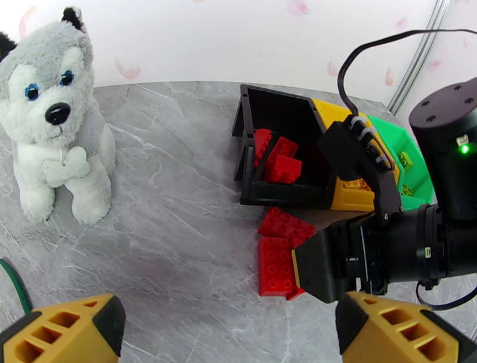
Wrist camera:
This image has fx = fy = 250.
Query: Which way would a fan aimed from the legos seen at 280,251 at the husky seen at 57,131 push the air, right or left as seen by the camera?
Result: Left
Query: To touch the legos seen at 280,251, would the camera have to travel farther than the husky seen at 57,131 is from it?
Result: Yes
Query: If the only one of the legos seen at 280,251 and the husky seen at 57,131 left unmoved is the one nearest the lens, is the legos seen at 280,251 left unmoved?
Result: No
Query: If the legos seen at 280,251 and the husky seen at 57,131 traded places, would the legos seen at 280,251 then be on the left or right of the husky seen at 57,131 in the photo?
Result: Left
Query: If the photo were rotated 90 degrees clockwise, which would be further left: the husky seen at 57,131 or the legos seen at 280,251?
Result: The legos
